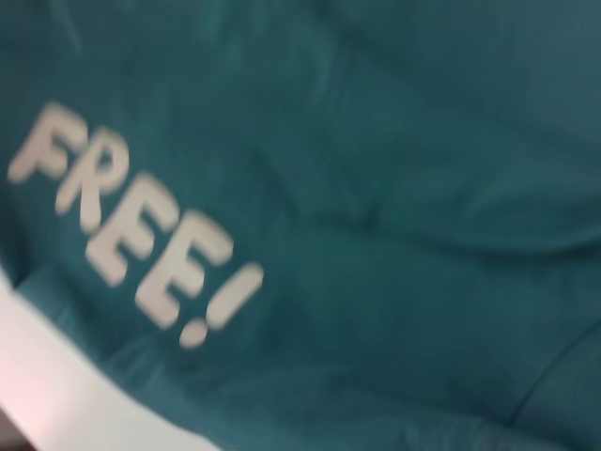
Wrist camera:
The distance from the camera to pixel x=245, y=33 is 311 mm.
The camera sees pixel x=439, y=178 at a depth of 261 mm.
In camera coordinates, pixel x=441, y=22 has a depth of 276 mm.
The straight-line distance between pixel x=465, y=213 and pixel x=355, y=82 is 87 mm.
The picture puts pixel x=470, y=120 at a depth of 265 mm.
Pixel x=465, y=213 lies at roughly 255 mm from the camera.
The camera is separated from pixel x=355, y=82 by 285 mm.
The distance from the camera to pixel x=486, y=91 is 265 mm.
